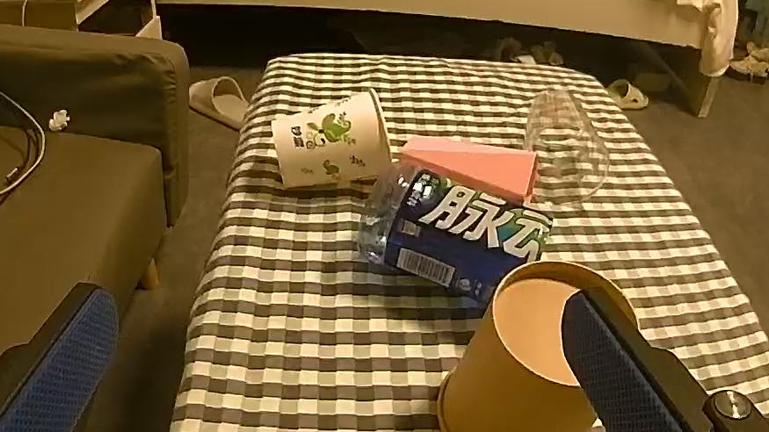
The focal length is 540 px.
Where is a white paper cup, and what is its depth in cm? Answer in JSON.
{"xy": [337, 142], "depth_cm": 38.3}
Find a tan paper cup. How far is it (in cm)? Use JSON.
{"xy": [512, 408], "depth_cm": 20.4}
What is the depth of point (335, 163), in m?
0.387
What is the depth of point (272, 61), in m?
0.597
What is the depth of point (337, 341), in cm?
30.1
